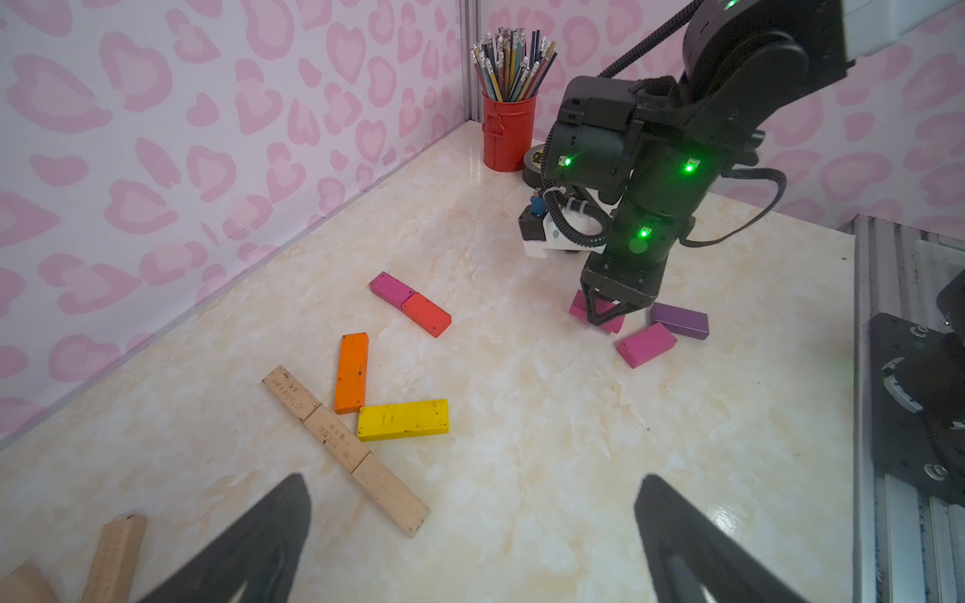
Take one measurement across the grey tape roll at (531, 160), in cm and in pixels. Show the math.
Real size ≈ 7.2 cm
Opposite edges: (531, 187), (533, 146)
Apparent size = √((533 - 531)² + (187 - 146)²) = 41 px
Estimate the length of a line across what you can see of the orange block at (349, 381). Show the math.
Real size ≈ 8.7 cm
Opposite edges: (348, 412), (353, 334)
Apparent size = √((353 - 348)² + (412 - 334)²) = 78 px
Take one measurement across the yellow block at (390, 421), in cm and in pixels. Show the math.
Real size ≈ 9.0 cm
Opposite edges: (358, 424), (447, 416)
Apparent size = √((447 - 358)² + (424 - 416)²) = 89 px
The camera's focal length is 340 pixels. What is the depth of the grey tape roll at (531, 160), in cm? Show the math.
Distance from the camera = focal length × real size / apparent size = 340 × 7.2 / 41 = 59.7 cm
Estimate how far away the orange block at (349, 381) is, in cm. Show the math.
Distance from the camera = focal length × real size / apparent size = 340 × 8.7 / 78 = 37.9 cm
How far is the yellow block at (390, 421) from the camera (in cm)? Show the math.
Distance from the camera = focal length × real size / apparent size = 340 × 9.0 / 89 = 34.4 cm
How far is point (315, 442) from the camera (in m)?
0.345
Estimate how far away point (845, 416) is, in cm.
34.0
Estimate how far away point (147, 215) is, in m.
0.406
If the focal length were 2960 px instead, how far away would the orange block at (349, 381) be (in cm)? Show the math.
Distance from the camera = focal length × real size / apparent size = 2960 × 8.7 / 78 = 330.2 cm
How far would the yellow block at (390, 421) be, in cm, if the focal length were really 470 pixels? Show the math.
Distance from the camera = focal length × real size / apparent size = 470 × 9.0 / 89 = 47.5 cm
